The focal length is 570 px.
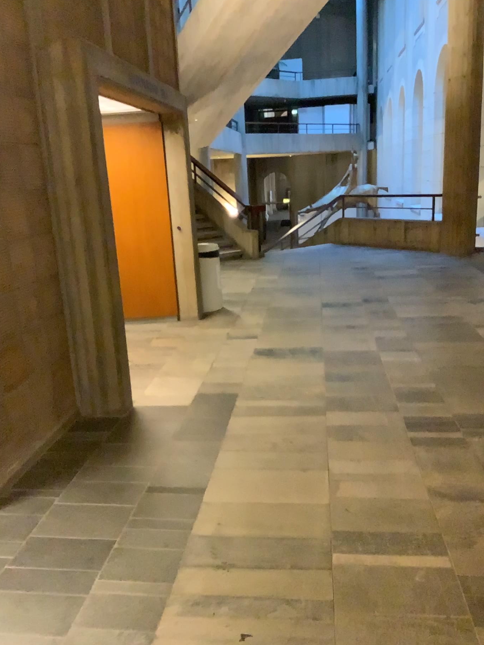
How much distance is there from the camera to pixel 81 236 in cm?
341

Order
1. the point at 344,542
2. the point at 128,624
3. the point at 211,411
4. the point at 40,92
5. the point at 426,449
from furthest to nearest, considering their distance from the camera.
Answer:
the point at 211,411 > the point at 40,92 > the point at 426,449 > the point at 344,542 > the point at 128,624

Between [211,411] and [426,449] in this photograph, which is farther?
[211,411]

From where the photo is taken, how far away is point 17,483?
9.51 ft

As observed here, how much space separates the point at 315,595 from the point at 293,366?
96.2 inches

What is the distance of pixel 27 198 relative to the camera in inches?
122

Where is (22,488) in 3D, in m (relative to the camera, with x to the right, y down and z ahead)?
(-1.09, 0.83, 2.85)

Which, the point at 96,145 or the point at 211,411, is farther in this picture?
the point at 211,411

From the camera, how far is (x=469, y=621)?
192 centimetres

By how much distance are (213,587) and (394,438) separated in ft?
4.79

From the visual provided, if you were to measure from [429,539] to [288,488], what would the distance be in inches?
27.5

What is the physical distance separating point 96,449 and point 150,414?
1.67 feet

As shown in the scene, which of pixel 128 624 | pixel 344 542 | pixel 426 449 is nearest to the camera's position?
pixel 128 624

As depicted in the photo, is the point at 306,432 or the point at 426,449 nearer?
the point at 426,449

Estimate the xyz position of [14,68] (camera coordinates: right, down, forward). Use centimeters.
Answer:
(-121, -135, 301)

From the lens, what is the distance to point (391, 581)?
6.88 feet

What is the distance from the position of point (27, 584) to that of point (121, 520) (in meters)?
0.47

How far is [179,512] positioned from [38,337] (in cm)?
134

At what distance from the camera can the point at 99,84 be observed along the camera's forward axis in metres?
3.66

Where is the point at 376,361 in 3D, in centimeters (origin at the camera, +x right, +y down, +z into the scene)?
(105, 30, 445)

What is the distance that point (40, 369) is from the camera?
327cm

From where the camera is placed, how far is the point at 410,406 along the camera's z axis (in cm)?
359

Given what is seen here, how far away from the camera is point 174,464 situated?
3035 mm
